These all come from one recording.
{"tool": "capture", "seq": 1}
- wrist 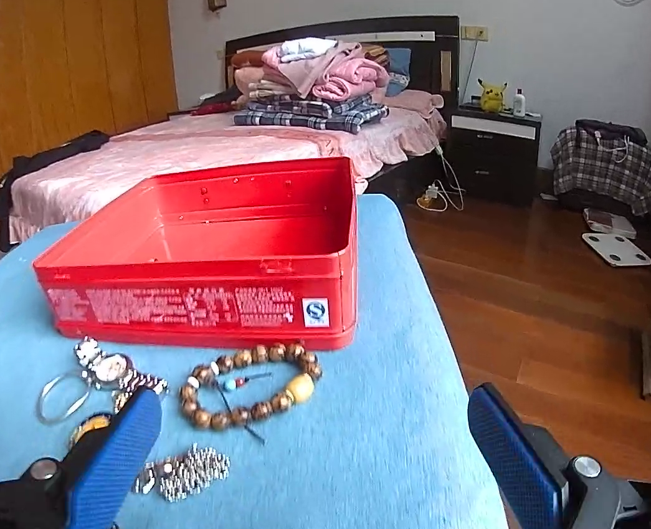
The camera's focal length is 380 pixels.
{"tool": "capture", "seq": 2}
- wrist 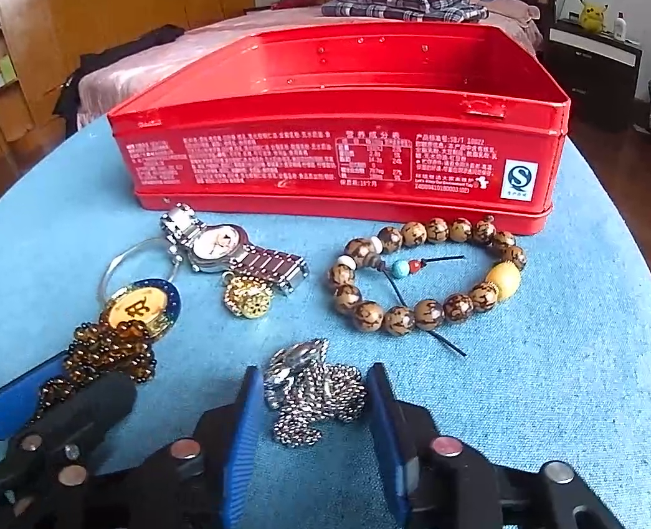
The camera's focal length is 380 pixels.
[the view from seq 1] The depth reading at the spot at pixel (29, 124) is two hundred twenty-five centimetres.
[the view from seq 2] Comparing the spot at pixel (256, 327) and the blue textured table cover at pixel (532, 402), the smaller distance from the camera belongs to the blue textured table cover at pixel (532, 402).
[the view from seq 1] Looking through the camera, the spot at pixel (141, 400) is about nine centimetres away.
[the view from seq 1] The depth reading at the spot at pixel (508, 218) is one hundred sixty-eight centimetres.
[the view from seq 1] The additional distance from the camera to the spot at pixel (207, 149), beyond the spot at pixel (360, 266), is eighty centimetres.
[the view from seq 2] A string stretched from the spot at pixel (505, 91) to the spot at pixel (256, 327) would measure twenty-five centimetres.
